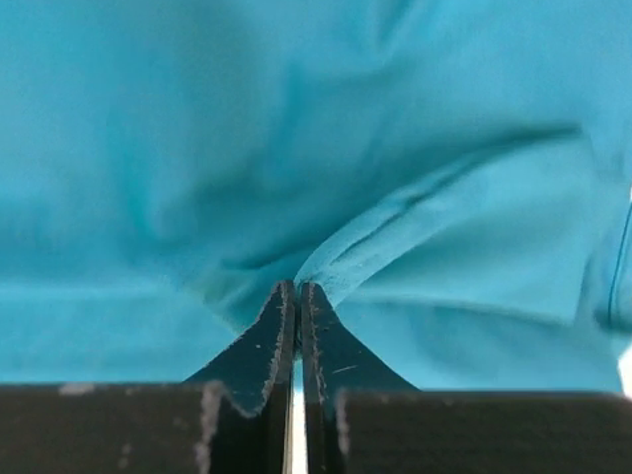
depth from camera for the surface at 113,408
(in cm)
3.3 centimetres

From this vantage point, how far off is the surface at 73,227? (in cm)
19.5 centimetres

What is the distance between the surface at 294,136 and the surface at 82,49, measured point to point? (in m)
0.077 metres

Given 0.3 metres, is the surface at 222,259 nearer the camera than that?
Yes

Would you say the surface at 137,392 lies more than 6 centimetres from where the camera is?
No

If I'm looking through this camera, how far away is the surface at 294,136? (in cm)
19.1 centimetres

